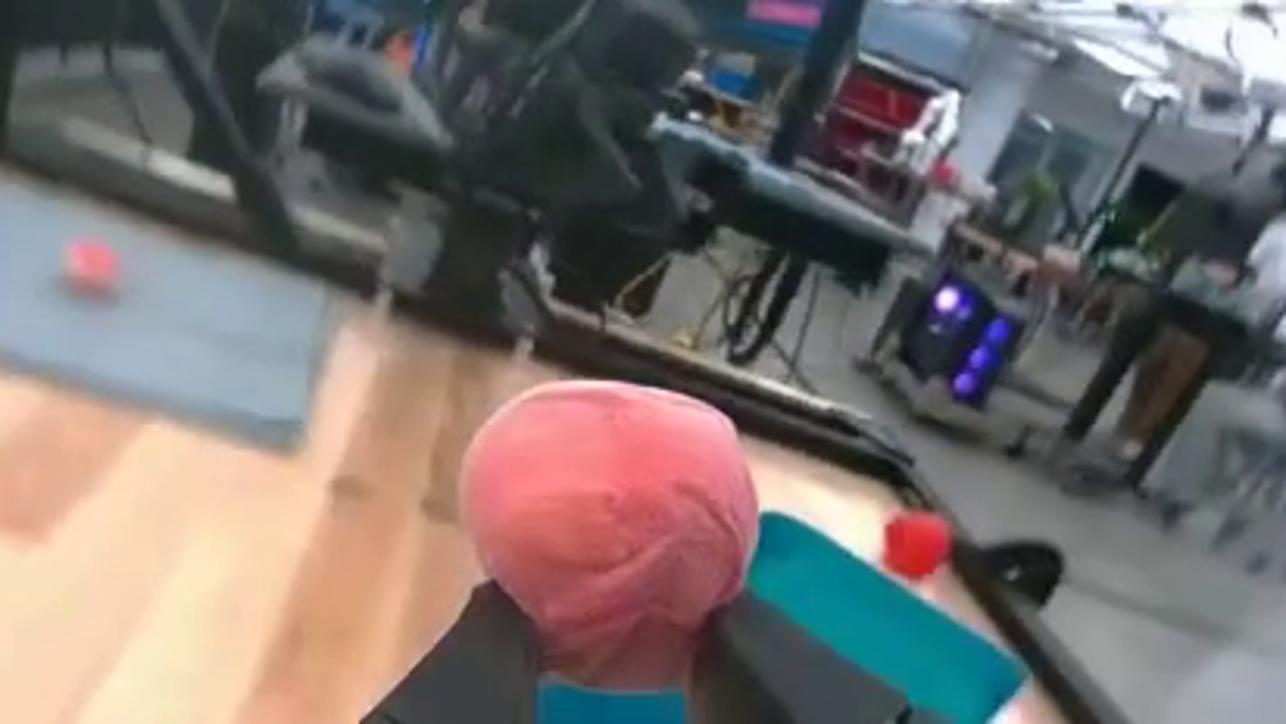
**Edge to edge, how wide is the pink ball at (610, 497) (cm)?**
2.9 centimetres

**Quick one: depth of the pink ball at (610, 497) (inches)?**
3.8 inches

